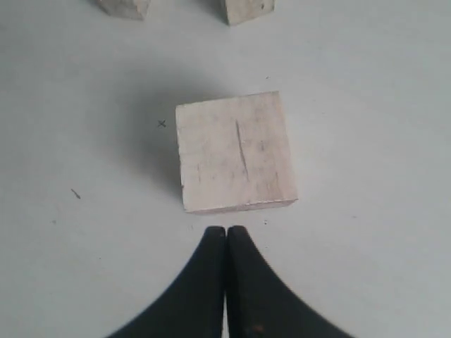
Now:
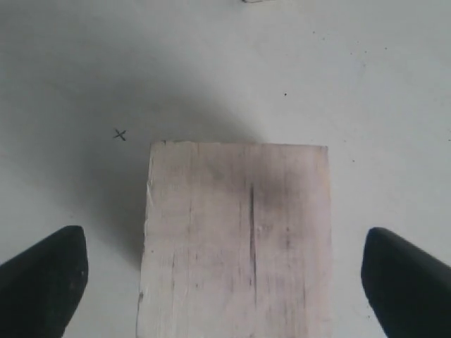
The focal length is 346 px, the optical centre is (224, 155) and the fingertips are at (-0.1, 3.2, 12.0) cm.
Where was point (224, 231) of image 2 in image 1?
[224, 146]
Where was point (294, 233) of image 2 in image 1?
[265, 142]
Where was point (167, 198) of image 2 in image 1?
[189, 134]
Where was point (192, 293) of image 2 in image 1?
[211, 181]
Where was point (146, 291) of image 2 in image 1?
[185, 184]
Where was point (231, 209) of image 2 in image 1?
[226, 134]
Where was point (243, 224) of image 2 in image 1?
[234, 141]
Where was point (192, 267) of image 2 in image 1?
[209, 168]
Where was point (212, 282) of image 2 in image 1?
[221, 175]
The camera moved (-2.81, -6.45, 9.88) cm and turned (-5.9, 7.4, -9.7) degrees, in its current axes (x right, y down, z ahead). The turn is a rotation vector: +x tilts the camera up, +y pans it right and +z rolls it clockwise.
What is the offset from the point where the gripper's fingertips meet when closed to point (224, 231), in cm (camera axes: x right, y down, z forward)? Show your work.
Match in image 1: (224, 146)
Lens distortion: small
Corrected for the turn = (224, 146) rotated by (5.9, -7.4, 9.7) degrees = (184, 106)
Disparity in y = 106 - 231 = -125 px
Pixels from centre = 106 - 155 = -49 px
Depth = (focal length * move down - pixels from centre * move ahead) / disparity = (346 * (-6.45) - (-49) * 9.88) / (-125) = (-2231.7 - (-484.12)) / (-125) = -1747.58 / (-125) = 14.0 cm
Right of the camera = (x - centre x) * depth / focal length = (224 - 224) * 14.0 / 346 = 0.0 cm
Down from the camera = (y - centre y) * depth / focal length = (231 - 155) * 14.0 / 346 = 3.1 cm
From the fingertips = (right, down, depth) - fingertips = (0.0, 3.1, 14.0) - (-0.1, 3.2, 12.0) = (0.1, -0.1, 2.0) cm
Between the fingers? no
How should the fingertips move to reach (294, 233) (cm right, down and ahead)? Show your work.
Match in image 1: (265, 142)
Lens distortion: small
Corrected for the turn = (265, 142) rotated by (5.9, -7.4, 9.7) degrees = (225, 110)
Disparity in y = 110 - 233 = -123 px
Pixels from centre = 110 - 155 = -45 px
Depth = (focal length * move down - pixels from centre * move ahead) / disparity = (346 * (-6.45) - (-45) * 9.88) / (-123) = (-2231.7 - (-444.6)) / (-123) = -1787.1 / (-123) = 14.5 cm
Right of the camera = (x - centre x) * depth / focal length = (294 - 224) * 14.5 / 346 = 2.9 cm
Down from the camera = (y - centre y) * depth / focal length = (233 - 155) * 14.5 / 346 = 3.3 cm
From the fingertips = (right, down, depth) - fingertips = (2.9, 3.3, 14.5) - (-0.1, 3.2, 12.0) = (3.0, 0.1, 2.5) cm
Between the fingers? no
